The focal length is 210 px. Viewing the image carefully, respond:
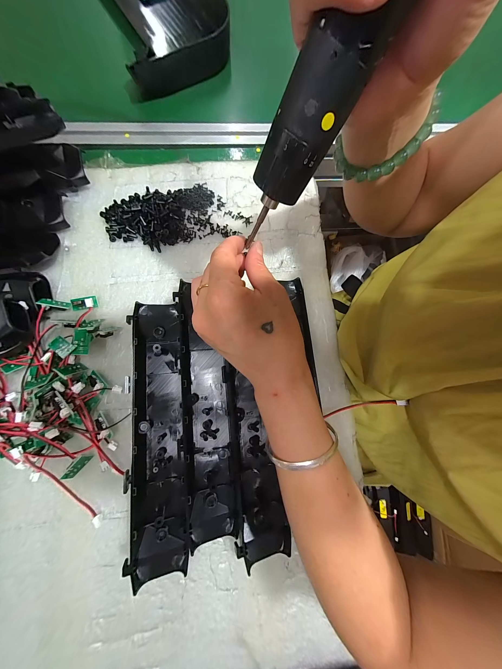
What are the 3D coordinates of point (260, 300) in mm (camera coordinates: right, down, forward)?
(6, -23, 142)

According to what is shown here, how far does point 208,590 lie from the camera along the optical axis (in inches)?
8.31

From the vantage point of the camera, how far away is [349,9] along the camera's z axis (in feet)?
0.254

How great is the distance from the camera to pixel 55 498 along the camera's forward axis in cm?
22.1

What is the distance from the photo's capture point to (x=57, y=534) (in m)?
0.213

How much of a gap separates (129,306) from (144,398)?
0.115 metres

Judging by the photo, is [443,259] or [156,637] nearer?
[443,259]

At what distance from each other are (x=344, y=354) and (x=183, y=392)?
0.188 m

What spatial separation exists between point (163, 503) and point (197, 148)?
0.471 metres

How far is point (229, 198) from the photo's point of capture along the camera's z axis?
30.0 centimetres

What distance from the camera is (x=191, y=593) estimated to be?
209mm

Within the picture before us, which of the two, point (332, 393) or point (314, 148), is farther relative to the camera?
point (332, 393)

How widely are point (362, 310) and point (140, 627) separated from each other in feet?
1.320

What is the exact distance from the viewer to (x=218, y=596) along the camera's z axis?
21.1cm

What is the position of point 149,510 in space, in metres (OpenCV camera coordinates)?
(-0.103, 0.179, 0.215)

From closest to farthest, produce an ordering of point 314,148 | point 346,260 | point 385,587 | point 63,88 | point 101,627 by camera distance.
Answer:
point 314,148 < point 385,587 < point 101,627 < point 63,88 < point 346,260

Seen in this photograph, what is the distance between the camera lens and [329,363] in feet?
0.853

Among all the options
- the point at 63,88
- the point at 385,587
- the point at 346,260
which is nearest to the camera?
the point at 385,587

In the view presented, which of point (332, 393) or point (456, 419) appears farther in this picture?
point (332, 393)

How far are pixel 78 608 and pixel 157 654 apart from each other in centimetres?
8.7

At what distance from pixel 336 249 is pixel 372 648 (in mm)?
1130

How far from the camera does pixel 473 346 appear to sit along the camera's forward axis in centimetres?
13.1

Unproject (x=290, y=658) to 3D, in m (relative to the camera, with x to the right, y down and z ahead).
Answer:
(0.038, 0.315, 0.205)
